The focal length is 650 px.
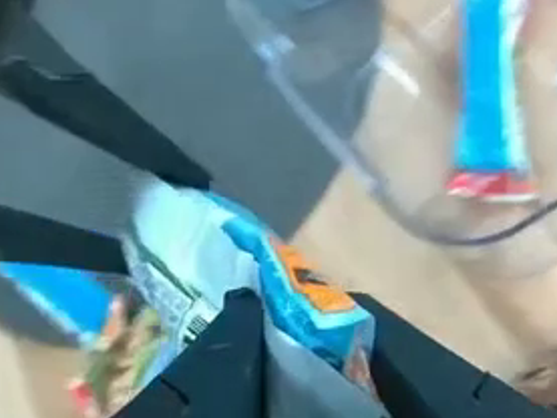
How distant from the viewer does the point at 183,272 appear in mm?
130

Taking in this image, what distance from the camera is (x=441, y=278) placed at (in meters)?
0.315

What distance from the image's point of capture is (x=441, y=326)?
308 millimetres

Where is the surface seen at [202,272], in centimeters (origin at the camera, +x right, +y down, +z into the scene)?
(-1.5, 1.2, 12.6)

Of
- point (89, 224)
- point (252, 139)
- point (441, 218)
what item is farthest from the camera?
point (89, 224)

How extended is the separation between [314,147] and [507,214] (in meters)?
0.110

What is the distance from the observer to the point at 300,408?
8.9 cm

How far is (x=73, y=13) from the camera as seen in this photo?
19.55 inches

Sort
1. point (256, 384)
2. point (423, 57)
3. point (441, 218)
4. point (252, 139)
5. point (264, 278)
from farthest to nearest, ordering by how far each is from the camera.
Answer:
point (252, 139)
point (423, 57)
point (441, 218)
point (264, 278)
point (256, 384)

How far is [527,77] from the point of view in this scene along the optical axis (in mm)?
327

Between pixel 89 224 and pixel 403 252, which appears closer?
pixel 403 252

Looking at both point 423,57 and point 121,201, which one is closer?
point 423,57

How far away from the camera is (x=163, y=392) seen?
2.80 inches

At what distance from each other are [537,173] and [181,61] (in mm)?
234

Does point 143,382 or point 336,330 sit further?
point 143,382

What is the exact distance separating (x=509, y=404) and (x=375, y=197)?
0.909ft

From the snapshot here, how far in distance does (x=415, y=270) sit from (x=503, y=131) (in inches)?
3.05

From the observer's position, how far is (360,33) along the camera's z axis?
37.7 cm

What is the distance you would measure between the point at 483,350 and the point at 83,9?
0.378 meters

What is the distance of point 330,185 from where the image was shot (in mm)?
356

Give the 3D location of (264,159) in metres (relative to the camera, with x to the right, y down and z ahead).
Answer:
(-0.009, -0.028, 0.378)

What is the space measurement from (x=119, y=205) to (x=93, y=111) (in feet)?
0.865

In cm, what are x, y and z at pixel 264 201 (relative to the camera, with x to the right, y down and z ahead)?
(-0.8, -0.4, 36.9)
